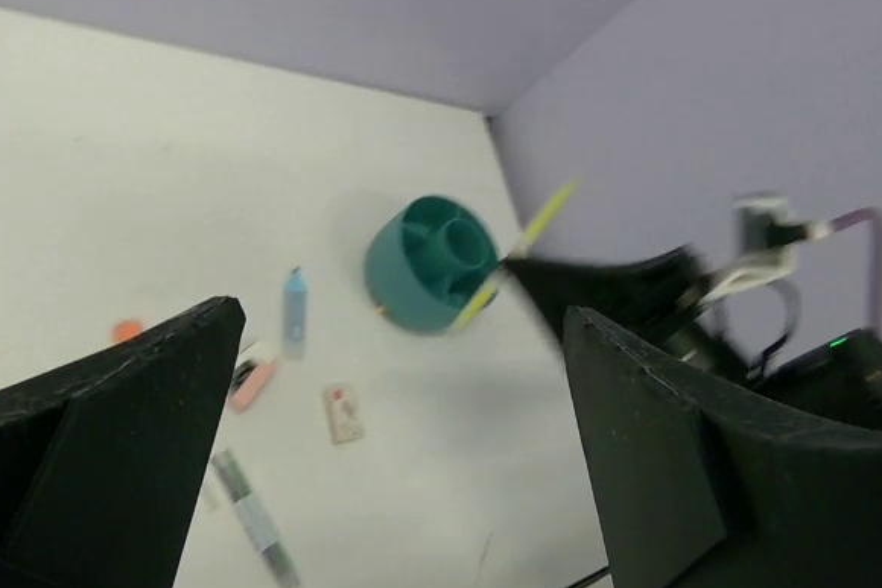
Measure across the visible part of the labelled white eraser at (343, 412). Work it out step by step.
Real size ≈ 6.0 cm
Opposite edges: (337, 383), (349, 441)
Apparent size = √((349 - 337)² + (441 - 383)²) = 59 px
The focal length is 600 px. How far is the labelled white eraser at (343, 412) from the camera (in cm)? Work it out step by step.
Depth = focal length × real size / apparent size = 600 × 6.0 / 59 = 61.0 cm
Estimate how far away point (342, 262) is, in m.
0.71
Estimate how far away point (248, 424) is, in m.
0.57
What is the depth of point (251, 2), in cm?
67.8
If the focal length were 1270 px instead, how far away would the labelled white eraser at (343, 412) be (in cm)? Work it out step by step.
Depth = focal length × real size / apparent size = 1270 × 6.0 / 59 = 129.2 cm
